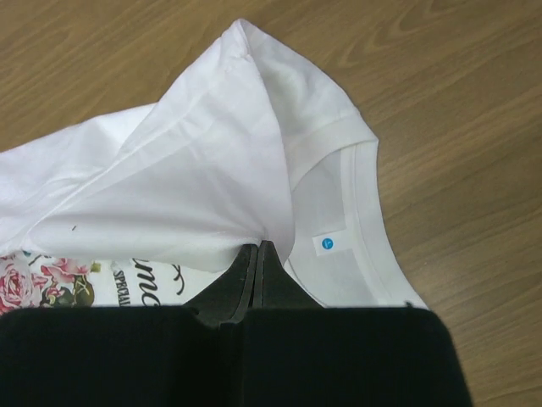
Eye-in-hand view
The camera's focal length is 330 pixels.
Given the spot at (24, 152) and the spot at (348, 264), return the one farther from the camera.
The spot at (24, 152)

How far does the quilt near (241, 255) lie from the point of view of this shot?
I can't answer that: there isn't a quilt in the photo.

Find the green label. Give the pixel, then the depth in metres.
I can't tell, because I don't see any green label.

